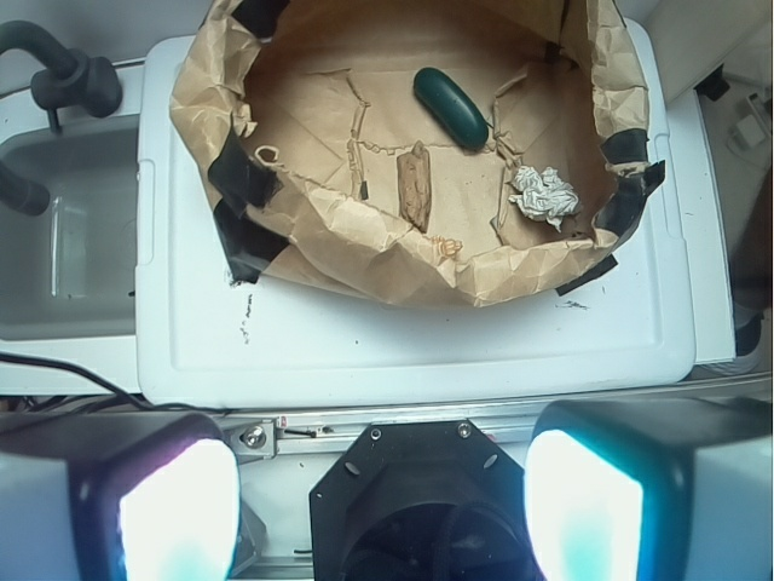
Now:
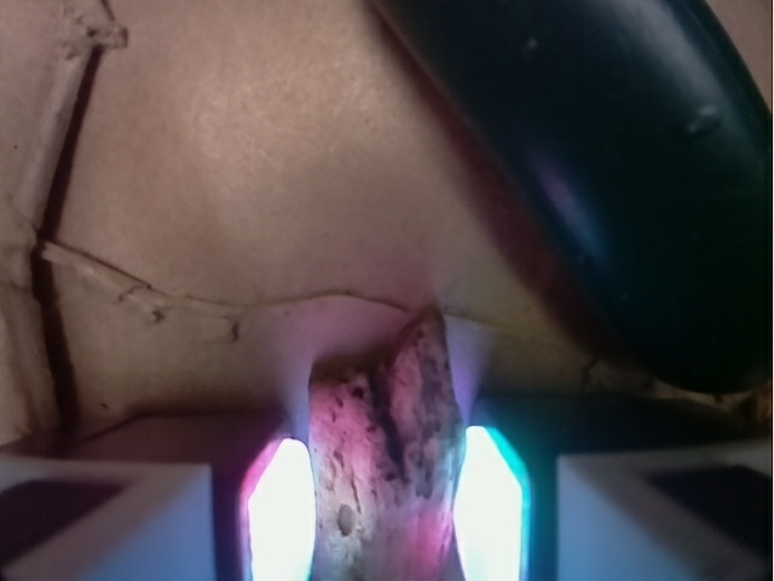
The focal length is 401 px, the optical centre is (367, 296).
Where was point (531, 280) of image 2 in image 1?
[448, 135]
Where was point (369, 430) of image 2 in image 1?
[423, 162]
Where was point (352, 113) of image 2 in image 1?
[411, 112]
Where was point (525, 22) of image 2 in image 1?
[434, 92]
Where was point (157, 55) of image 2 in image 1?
[376, 106]
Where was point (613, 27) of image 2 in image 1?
[445, 90]
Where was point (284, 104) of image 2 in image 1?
[399, 112]
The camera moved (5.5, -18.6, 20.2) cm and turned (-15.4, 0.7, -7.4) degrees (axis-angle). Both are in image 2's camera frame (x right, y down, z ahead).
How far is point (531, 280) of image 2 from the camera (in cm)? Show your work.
Match in image 1: (448, 135)
Lens distortion: small
Without the rotation = (448, 135) rotated by (15.4, -0.7, 7.4) degrees = (486, 6)
Parallax in y = 6 - 280 = -274 px
Pixels from centre = 6 - 296 = -290 px
Depth = (focal length * move down - pixels from centre * move ahead) / parallax = (401 * (-18.6) - (-290) * 20.2) / (-274) = (-7458.6 - (-5858)) / (-274) = -1600.6 / (-274) = 5.8 cm
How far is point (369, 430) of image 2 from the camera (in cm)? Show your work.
Match in image 1: (423, 162)
Lens distortion: small
Without the rotation = (423, 162) rotated by (15.4, -0.7, 7.4) degrees = (452, 37)
Parallax in y = 37 - 430 = -393 px
Pixels from centre = 37 - 296 = -259 px
Depth = (focal length * move down - pixels from centre * move ahead) / parallax = (401 * (-18.6) - (-259) * 20.2) / (-393) = (-7458.6 - (-5231.8)) / (-393) = -2226.8 / (-393) = 5.7 cm
